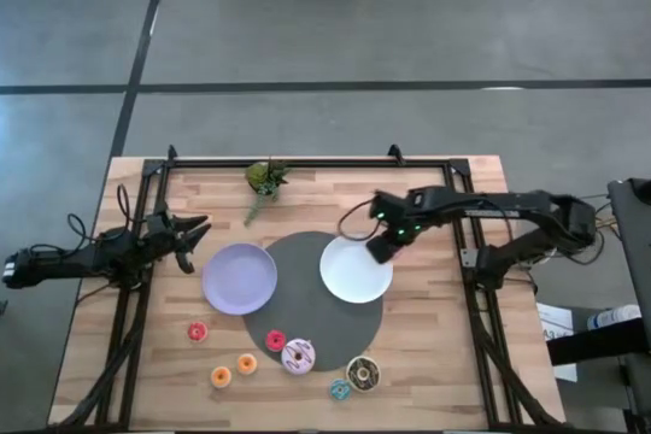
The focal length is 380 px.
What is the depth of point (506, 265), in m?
0.872
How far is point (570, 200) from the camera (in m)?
0.697
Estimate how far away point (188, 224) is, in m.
0.904
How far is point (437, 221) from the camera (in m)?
0.761
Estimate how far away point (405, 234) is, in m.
0.877
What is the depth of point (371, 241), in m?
0.907
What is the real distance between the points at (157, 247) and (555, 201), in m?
0.808
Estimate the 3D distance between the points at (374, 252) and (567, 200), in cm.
39.0
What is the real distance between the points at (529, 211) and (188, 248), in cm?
69.0
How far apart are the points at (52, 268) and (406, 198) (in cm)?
80.7
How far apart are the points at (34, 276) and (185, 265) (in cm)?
39.4
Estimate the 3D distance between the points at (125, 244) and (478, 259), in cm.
79.9
